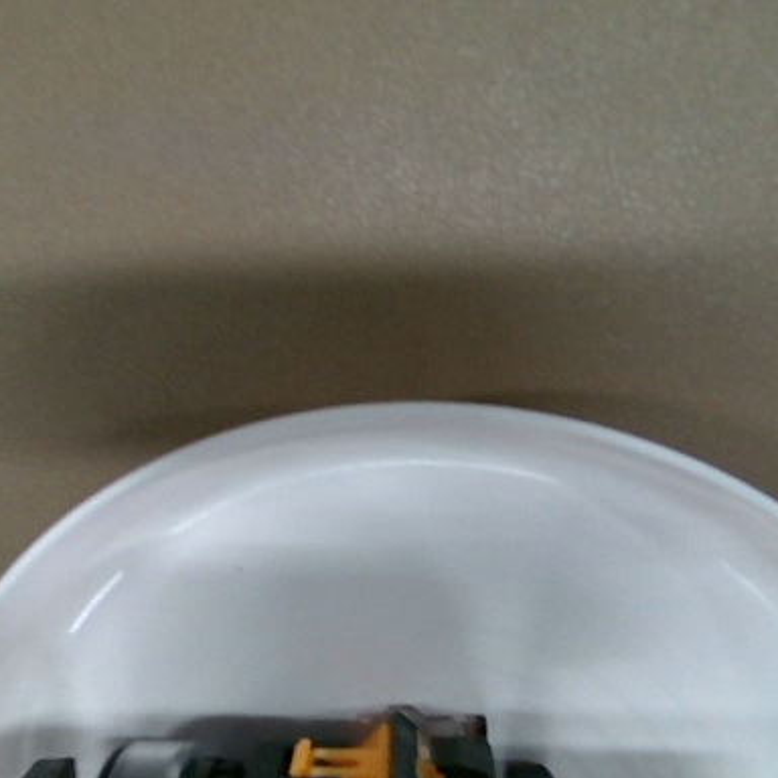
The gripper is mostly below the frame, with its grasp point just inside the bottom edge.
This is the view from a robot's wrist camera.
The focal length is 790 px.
Query: Are my finger tips less than 0.2 metres off from the white plate near (x=742, y=708)? Reply YES or NO.
Result: YES
